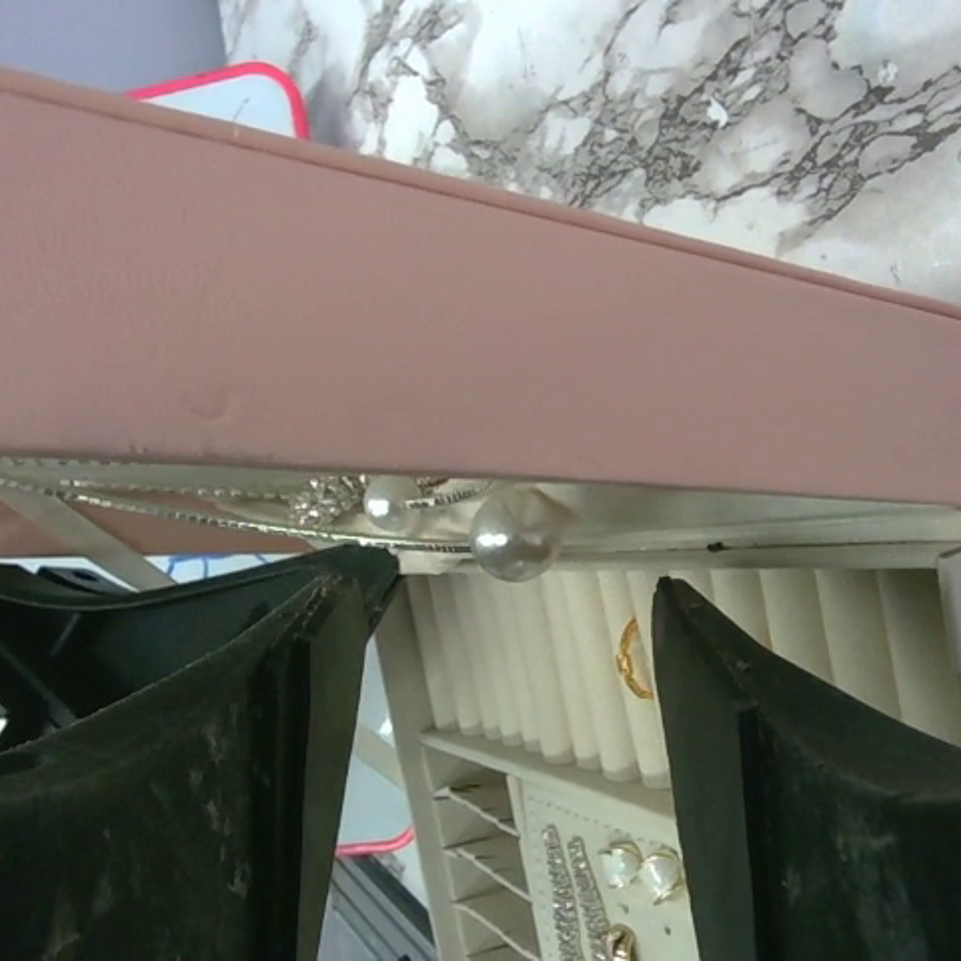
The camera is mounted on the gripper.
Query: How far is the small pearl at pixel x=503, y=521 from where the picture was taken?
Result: 6.5 inches
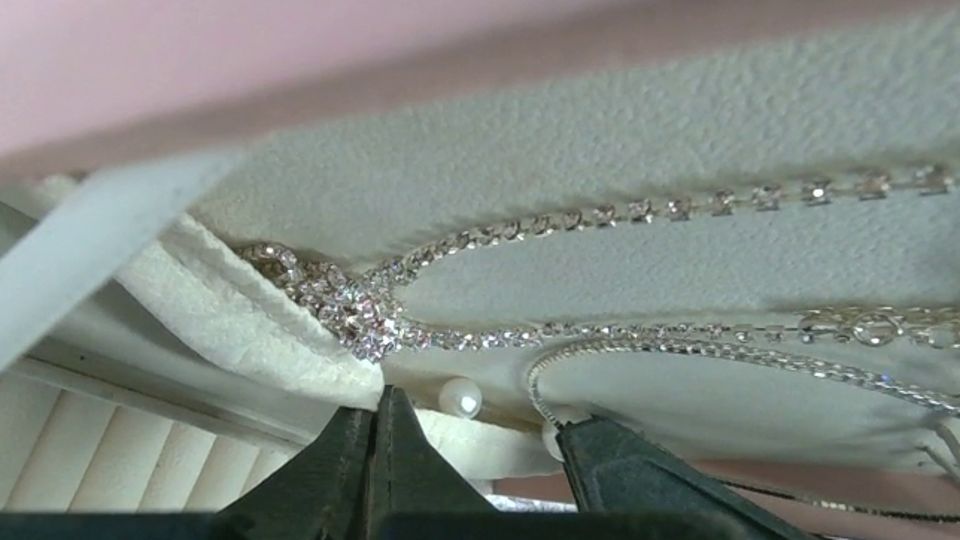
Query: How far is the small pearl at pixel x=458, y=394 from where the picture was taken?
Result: 6.0 inches
